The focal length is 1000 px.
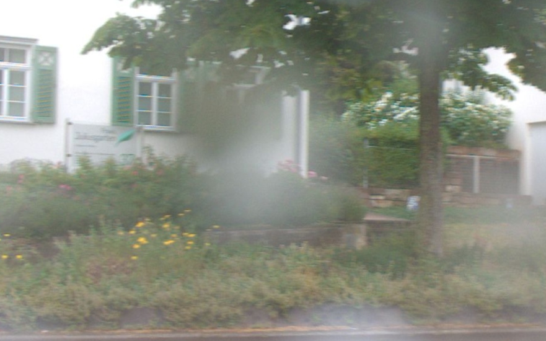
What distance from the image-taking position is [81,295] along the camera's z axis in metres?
11.2

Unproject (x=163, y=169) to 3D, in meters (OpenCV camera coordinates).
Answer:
(-1.76, -0.01, 16.39)

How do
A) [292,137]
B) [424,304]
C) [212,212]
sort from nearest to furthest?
[424,304] → [212,212] → [292,137]

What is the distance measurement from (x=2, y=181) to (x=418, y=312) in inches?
308

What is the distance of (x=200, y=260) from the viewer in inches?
479

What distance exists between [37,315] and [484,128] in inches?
671

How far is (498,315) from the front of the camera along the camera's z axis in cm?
1091

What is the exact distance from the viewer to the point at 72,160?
17992 mm

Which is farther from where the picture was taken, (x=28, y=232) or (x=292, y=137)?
(x=292, y=137)

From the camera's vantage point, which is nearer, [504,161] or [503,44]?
[503,44]

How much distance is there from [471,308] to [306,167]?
9.21 m

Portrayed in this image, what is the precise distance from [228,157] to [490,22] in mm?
7608

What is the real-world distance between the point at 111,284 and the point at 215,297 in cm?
125

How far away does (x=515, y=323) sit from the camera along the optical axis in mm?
10958

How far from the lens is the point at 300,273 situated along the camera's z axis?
1118cm

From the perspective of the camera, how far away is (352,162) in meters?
22.8

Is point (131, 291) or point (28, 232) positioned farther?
point (28, 232)

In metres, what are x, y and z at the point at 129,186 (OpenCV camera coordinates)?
(-2.22, 0.24, 15.74)

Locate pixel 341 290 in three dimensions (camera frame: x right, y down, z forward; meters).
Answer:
(0.77, 1.29, 11.22)

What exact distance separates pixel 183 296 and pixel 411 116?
1472 centimetres

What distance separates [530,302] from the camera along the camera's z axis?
10941 mm

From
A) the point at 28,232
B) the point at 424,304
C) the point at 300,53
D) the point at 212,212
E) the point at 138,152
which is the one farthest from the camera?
the point at 138,152

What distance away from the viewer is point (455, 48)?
1271cm
